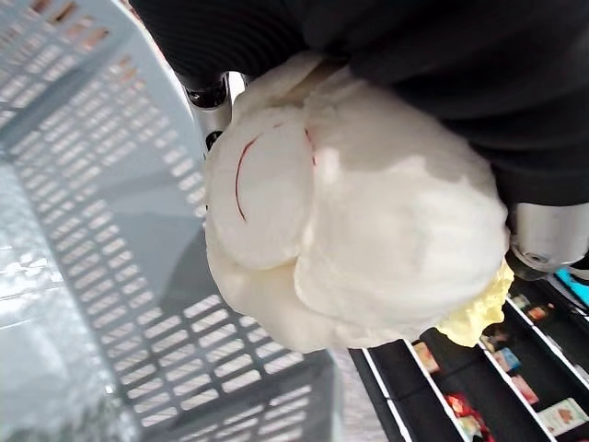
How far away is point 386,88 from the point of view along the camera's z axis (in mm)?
65

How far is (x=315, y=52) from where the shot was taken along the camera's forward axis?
0.071m

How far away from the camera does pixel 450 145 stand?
0.214 feet

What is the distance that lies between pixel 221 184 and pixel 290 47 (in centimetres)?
4.2

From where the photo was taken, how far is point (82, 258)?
27.0 cm

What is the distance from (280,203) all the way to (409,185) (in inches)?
1.33

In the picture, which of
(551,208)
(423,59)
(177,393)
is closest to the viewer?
(423,59)

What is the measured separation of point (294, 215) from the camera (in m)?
0.077

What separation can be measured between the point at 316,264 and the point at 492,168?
5.1 cm

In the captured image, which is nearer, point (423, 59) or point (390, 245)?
point (423, 59)

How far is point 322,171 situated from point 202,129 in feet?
0.235

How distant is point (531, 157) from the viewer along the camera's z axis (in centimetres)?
5.8

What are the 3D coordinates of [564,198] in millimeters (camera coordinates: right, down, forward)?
(61, -7, 64)

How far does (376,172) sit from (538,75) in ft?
0.108

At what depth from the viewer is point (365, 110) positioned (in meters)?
0.068

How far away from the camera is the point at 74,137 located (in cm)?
25.7

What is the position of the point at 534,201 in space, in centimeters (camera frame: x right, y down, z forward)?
(5.7, -0.7, 6.8)

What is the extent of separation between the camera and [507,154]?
60 millimetres

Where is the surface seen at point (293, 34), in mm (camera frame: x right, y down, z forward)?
(-2, -49, 71)

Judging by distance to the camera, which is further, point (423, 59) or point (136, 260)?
point (136, 260)

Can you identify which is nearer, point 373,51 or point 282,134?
point 373,51

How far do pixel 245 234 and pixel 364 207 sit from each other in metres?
0.036

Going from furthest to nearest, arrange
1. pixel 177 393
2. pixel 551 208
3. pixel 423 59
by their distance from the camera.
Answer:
pixel 177 393 > pixel 551 208 > pixel 423 59
